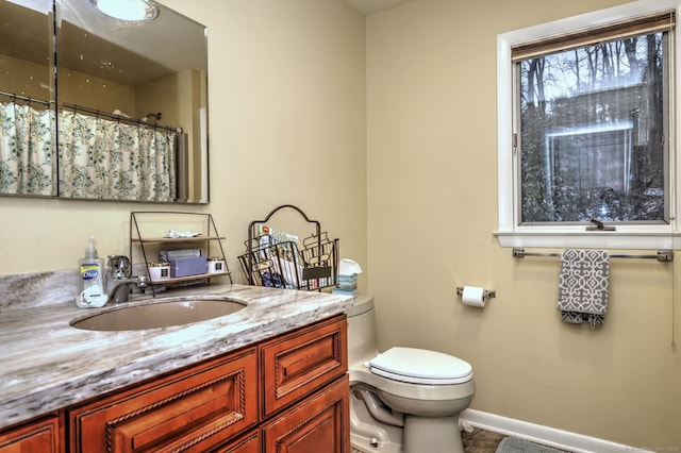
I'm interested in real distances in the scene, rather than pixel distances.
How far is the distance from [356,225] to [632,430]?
1.63 meters

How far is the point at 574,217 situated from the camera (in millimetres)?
2012

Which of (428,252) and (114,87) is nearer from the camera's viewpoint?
(114,87)

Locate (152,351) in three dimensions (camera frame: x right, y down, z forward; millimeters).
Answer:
(-308, 205, 669)

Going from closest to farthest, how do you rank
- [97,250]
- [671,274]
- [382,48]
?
[97,250]
[671,274]
[382,48]

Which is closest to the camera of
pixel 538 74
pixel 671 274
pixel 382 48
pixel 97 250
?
pixel 97 250

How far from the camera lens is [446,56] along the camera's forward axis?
2.25 meters

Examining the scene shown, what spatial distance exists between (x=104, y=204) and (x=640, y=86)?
227 centimetres

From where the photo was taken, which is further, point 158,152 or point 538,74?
point 538,74

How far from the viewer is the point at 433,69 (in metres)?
2.29

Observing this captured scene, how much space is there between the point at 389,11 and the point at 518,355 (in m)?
2.08

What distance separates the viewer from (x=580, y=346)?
76.1 inches

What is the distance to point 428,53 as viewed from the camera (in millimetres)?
2305

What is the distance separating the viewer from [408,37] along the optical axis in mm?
2377

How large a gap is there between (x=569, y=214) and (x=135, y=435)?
205 centimetres

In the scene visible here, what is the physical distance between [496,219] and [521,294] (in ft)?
1.30

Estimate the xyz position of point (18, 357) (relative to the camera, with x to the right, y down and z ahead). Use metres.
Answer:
(-0.49, 0.20, 0.62)

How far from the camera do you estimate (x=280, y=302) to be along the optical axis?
42.9 inches

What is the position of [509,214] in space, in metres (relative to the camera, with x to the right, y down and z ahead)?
(0.87, -0.06, 2.10)

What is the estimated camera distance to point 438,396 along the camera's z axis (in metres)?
1.66

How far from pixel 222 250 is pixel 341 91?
1212 mm

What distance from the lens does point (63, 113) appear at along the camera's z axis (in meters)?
1.11

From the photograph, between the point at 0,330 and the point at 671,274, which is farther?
the point at 671,274
